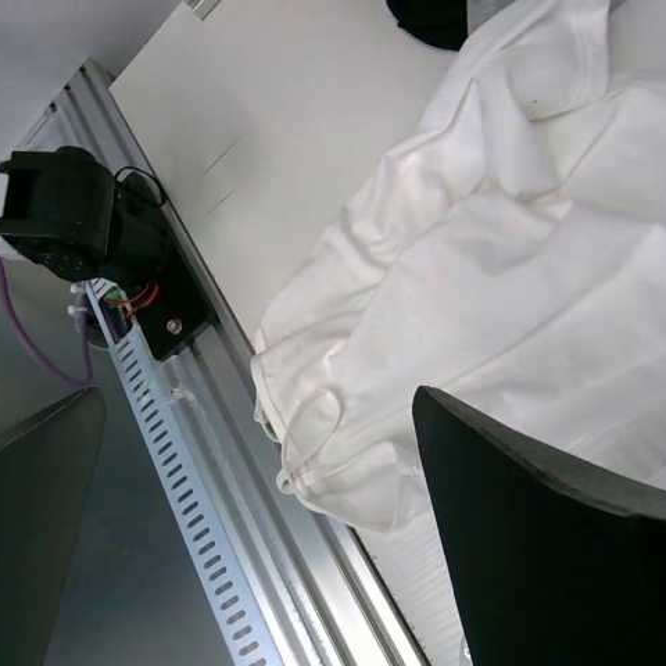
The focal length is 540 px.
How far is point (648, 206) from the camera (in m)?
0.308
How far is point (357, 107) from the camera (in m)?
0.428
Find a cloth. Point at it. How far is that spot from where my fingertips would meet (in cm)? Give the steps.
Where the fingertips would meet: at (256, 404), depth: about 14.9 cm
Cloth: at (514, 264), depth: about 33.3 cm
Forward = object depth - fingertip depth = 33.3 - 14.9 = 18.4 cm
Right of the fingertips: about 15.8 cm
Down from the fingertips: about -6.5 cm
Distance = sqrt(forward^2 + right^2 + down^2) = sqrt(18.4^2 + 15.8^2 + (-6.5)^2) = 25.1 cm
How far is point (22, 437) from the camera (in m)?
0.106
